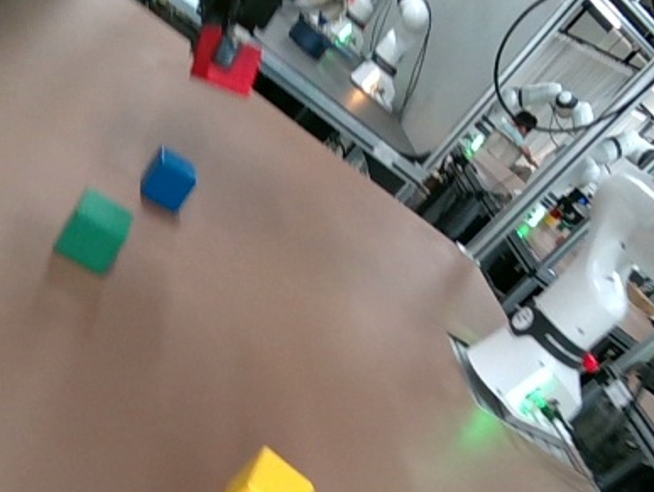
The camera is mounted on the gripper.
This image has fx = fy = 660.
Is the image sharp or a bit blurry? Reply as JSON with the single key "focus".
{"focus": "a bit blurry"}

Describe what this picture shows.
A tilted view of a brown tabletop with a few colored blocks on it, with white robot arms and metal framing in the background.

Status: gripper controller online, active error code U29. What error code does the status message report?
Error code U29

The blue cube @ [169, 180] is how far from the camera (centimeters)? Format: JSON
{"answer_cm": 77.8}

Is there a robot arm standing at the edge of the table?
Yes, a white robot arm is mounted at the table's edge.

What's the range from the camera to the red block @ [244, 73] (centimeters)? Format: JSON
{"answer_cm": 75.3}

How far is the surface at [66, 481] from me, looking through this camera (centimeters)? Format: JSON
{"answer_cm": 39.7}

